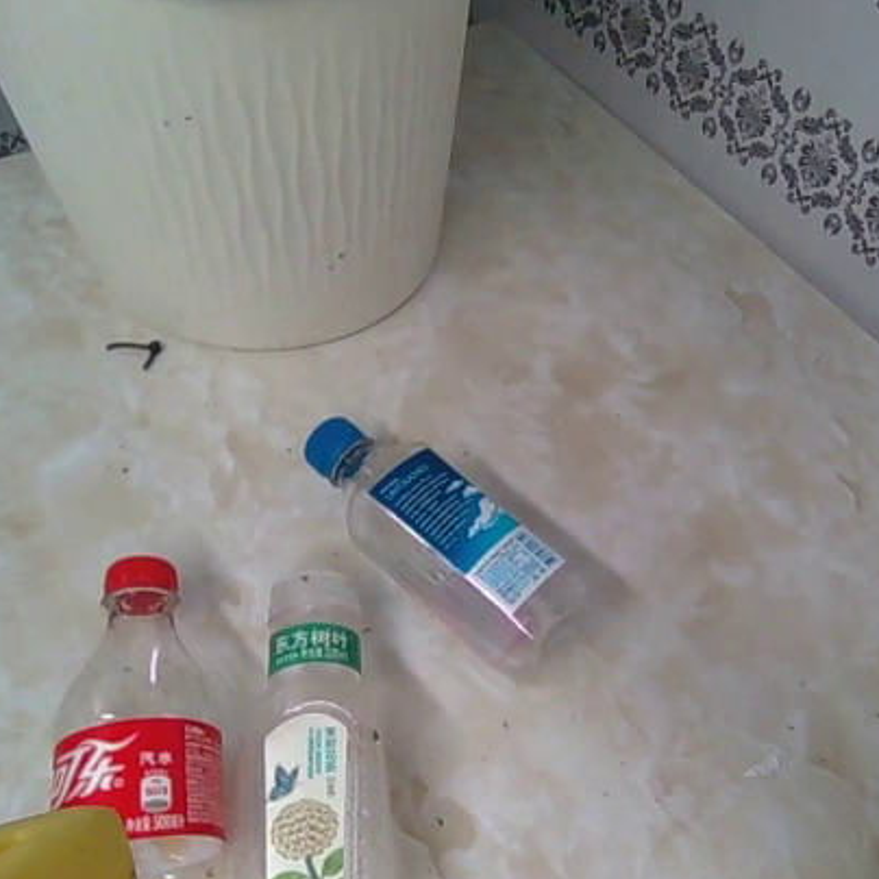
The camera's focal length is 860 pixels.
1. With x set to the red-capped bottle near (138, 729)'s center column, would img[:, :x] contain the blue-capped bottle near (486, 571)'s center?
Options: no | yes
no
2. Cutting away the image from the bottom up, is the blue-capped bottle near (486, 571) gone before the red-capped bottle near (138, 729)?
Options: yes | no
no
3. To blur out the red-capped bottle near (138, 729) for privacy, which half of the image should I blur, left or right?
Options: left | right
left
